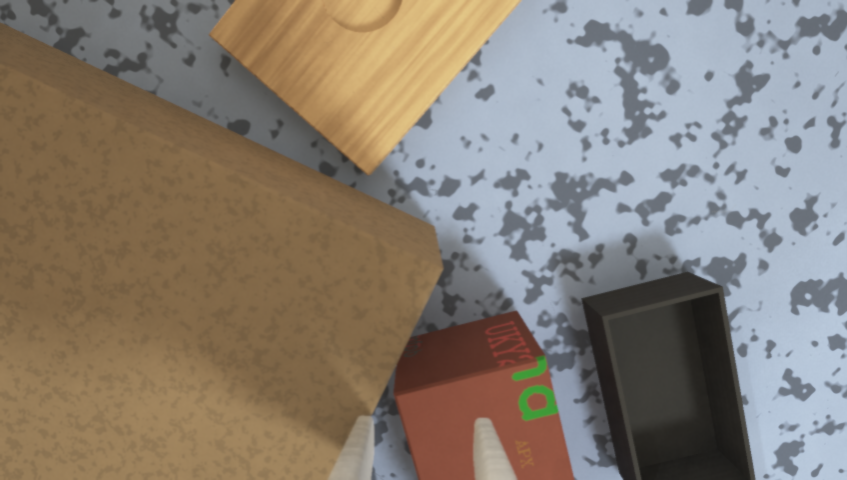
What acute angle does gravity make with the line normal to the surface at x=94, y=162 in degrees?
0
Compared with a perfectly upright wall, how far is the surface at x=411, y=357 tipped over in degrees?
0
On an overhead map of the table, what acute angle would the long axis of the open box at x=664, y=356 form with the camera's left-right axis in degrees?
75
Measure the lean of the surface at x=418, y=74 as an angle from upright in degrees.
90
